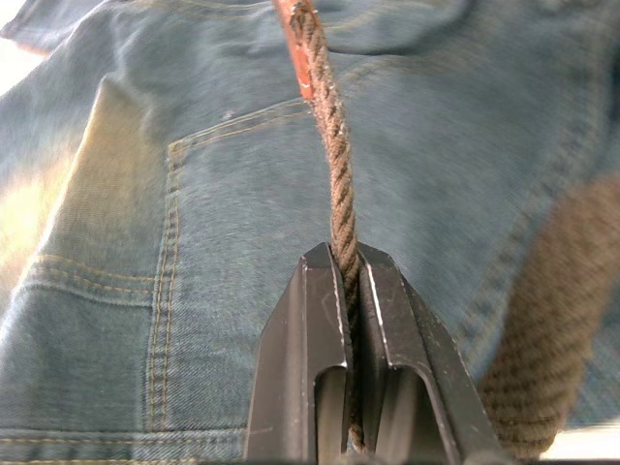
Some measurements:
the spot at (354, 392) z-depth: 72 mm
the spot at (86, 327) depth: 158 mm
the spot at (493, 380) z-depth: 109 mm
distance camera to the spot at (158, 317): 150 mm
